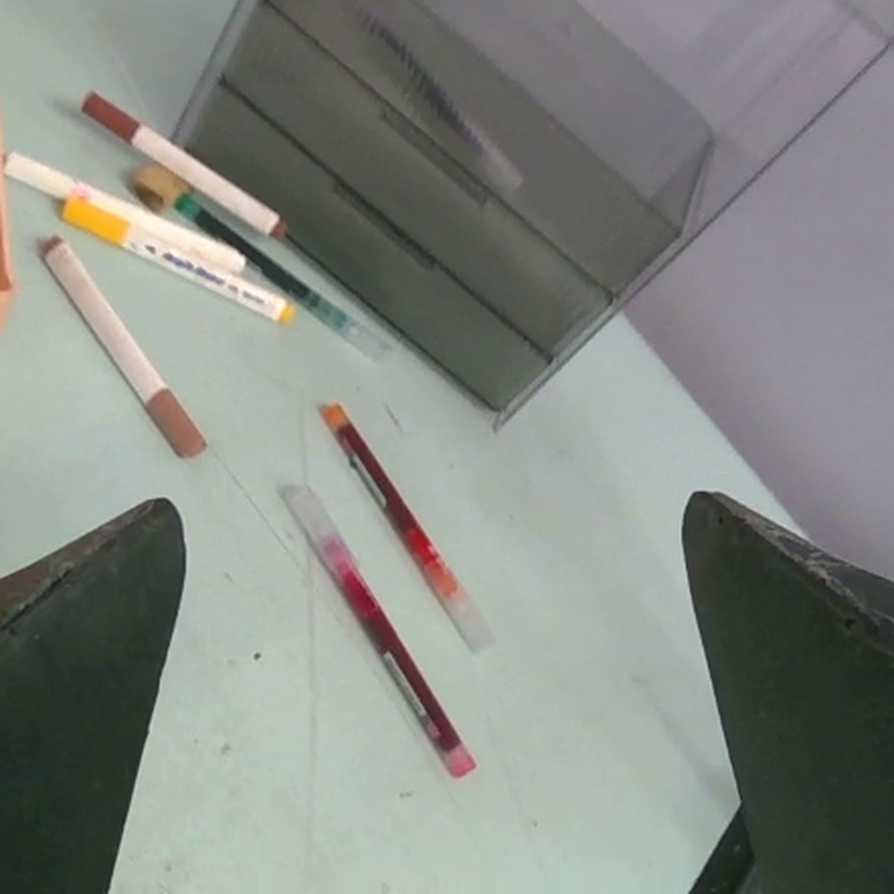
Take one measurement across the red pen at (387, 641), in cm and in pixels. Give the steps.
True size: about 14.4 cm
Opposite edges: (294, 489), (467, 772)
Size in pixels = sqrt((467 - 294)^2 + (772 - 489)^2) = 332 px
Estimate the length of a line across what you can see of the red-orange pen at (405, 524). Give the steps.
True size: about 14.2 cm
Opposite edges: (329, 405), (484, 646)
Size in pixels = sqrt((484 - 329)^2 + (646 - 405)^2) = 287 px
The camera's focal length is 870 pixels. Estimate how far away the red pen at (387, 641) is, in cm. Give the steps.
Distance from the camera = focal length * true size / size in pixels = 870 * 14.4 / 332 = 37.7 cm
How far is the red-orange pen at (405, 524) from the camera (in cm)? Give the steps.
Distance from the camera = focal length * true size / size in pixels = 870 * 14.2 / 287 = 43.0 cm
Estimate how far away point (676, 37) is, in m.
0.553
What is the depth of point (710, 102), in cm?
55.4
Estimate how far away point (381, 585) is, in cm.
39.8
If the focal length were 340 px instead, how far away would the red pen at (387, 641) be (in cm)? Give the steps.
Distance from the camera = focal length * true size / size in pixels = 340 * 14.4 / 332 = 14.7 cm
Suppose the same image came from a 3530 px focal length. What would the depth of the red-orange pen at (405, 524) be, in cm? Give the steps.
Distance from the camera = focal length * true size / size in pixels = 3530 * 14.2 / 287 = 174.7 cm
